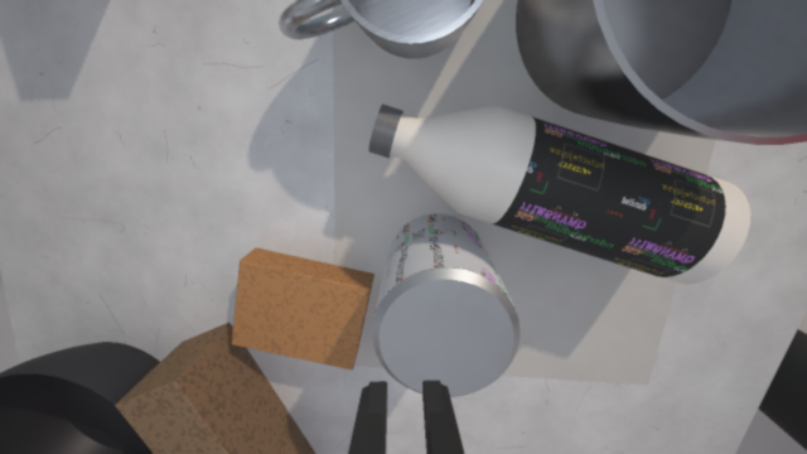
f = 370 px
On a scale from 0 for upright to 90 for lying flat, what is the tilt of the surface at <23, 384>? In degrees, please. 19 deg
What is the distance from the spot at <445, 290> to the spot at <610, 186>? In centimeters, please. 10.9 centimetres
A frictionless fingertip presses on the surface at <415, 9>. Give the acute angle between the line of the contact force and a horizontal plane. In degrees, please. 90 deg
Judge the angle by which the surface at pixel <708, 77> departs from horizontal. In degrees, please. 85 deg
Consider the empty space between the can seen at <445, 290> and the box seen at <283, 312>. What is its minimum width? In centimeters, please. 1.3 centimetres
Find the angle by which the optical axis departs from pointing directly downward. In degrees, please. 17 deg
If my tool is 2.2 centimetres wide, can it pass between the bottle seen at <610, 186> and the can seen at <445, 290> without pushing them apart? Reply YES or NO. NO
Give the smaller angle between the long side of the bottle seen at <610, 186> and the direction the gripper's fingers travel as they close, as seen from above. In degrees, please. 18 deg
